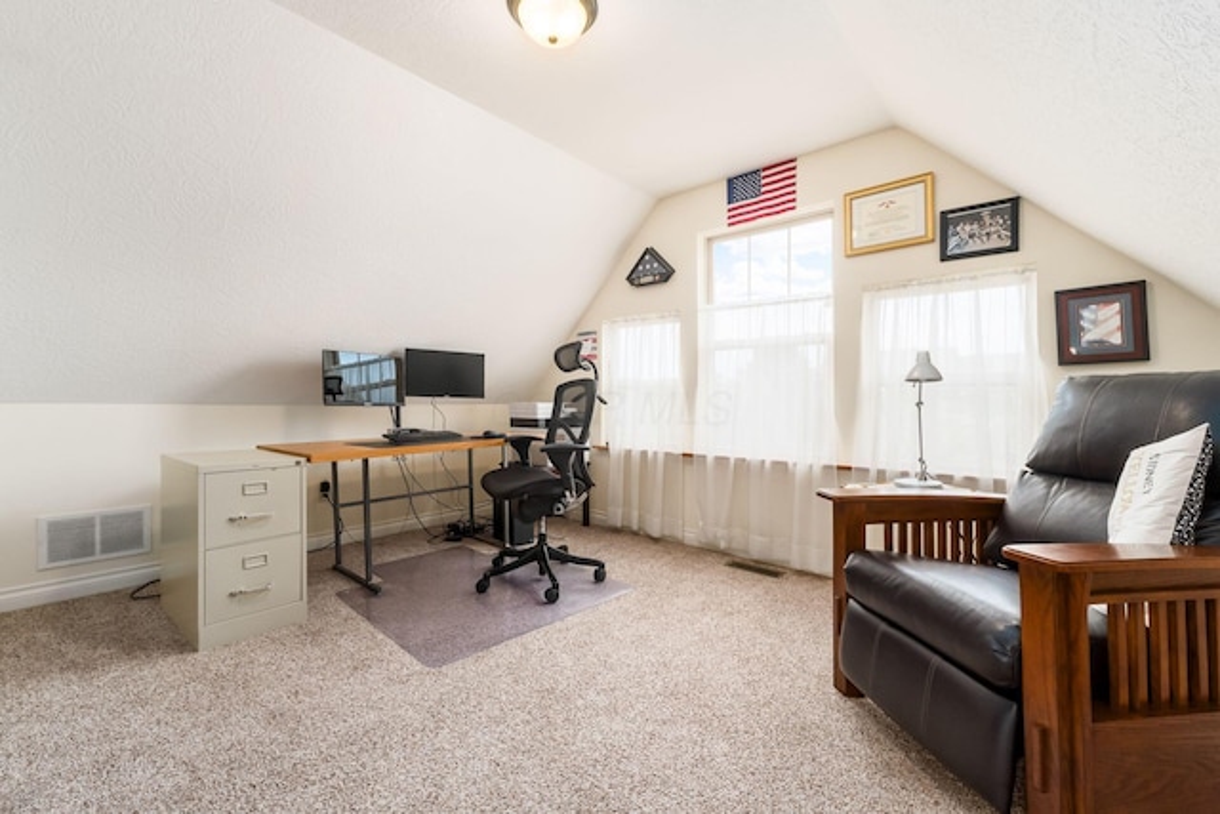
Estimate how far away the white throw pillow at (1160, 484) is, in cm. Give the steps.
Opposite edges: (1190, 429), (1190, 545)
Real span ≈ 29.2 cm
Apparent span = 545 - 429 = 116 px
Focal length ≈ 510 px
Depth = focal length × real span / apparent span = 510 × 29.2 / 116 = 128.4 cm
